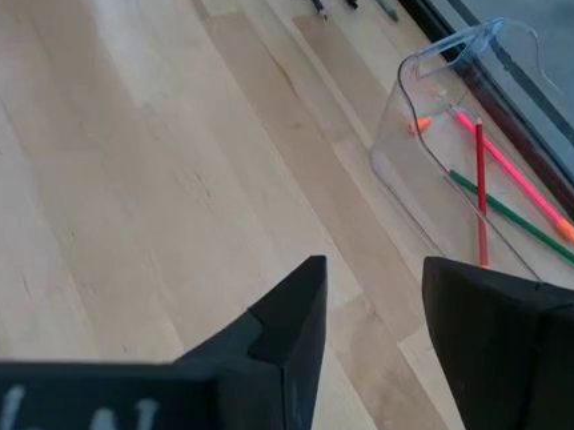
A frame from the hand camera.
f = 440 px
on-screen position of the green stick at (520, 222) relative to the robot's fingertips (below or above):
above
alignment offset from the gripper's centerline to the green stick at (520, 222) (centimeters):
right by 16.9, down by 10.5
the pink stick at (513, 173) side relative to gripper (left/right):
right
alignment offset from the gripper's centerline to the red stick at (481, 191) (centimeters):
right by 13.1, down by 7.7
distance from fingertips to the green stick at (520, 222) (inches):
14.0
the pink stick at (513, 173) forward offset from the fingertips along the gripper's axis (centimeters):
33.4
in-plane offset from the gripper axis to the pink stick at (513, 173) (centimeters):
right by 17.1, down by 6.7
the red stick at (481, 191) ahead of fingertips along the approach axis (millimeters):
307
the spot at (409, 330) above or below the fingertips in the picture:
below
